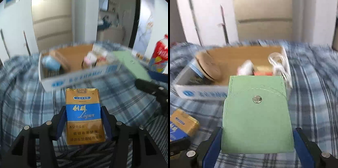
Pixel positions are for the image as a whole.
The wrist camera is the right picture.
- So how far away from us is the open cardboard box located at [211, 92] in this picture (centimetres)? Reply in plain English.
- The distance from the camera to the open cardboard box located at [211, 92] is 22.1 centimetres.
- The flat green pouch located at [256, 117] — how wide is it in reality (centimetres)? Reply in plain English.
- In reality, the flat green pouch located at [256, 117] is 6.8 centimetres wide.
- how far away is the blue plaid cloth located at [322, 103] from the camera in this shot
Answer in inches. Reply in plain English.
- In camera coordinates, the blue plaid cloth located at [322, 103] has a depth of 8.5 inches.
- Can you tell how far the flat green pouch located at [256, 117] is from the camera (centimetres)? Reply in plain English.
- Looking through the camera, the flat green pouch located at [256, 117] is about 12.2 centimetres away.
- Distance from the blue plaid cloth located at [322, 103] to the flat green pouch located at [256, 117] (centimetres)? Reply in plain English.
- The flat green pouch located at [256, 117] and the blue plaid cloth located at [322, 103] are 15.7 centimetres apart.
